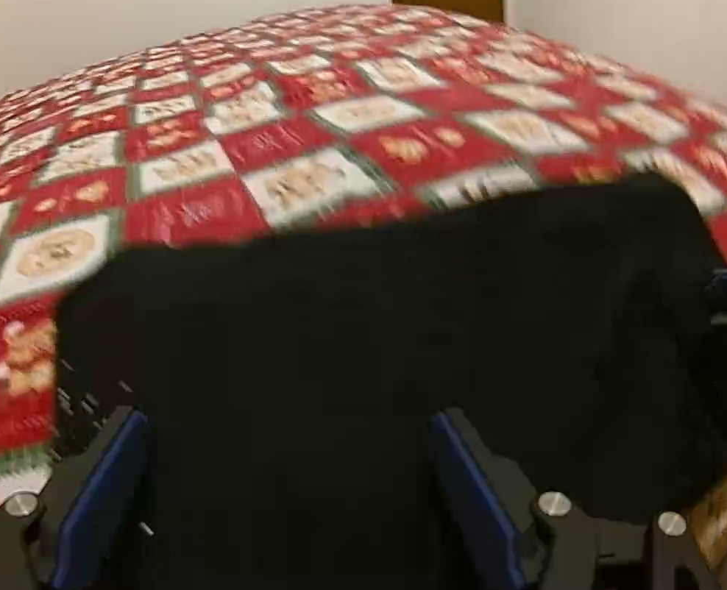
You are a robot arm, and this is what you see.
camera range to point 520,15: 2.465 m
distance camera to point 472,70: 0.519 m
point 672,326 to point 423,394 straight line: 0.105 m
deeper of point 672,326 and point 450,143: Point 450,143
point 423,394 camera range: 0.131 m
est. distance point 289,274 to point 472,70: 0.483 m
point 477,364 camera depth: 0.138 m
